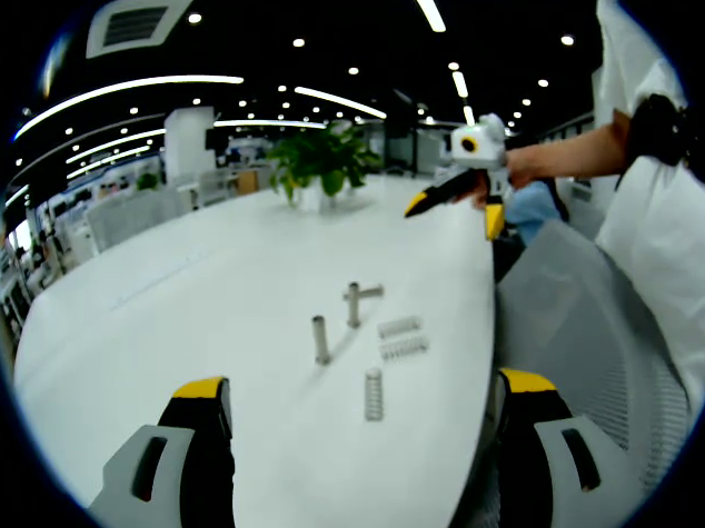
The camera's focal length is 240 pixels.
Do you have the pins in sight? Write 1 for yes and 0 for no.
1
